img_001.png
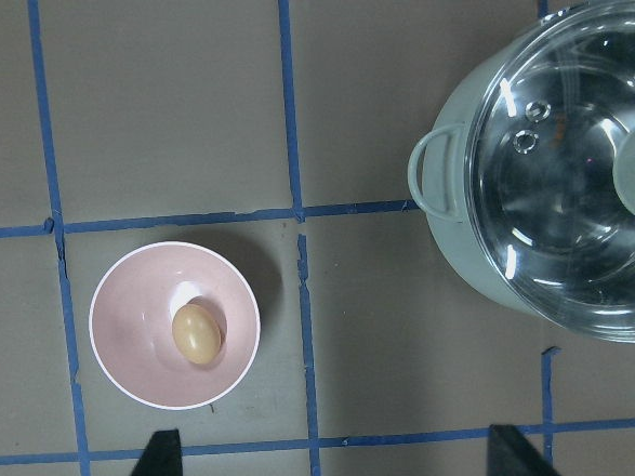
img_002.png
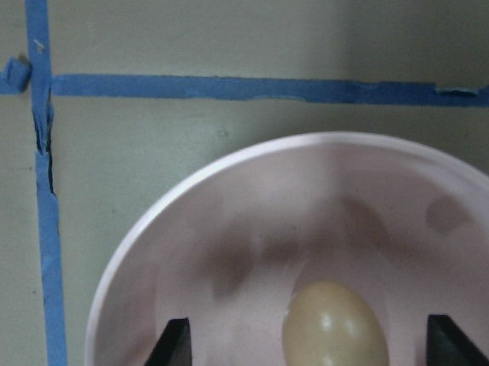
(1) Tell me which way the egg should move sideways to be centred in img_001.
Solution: right
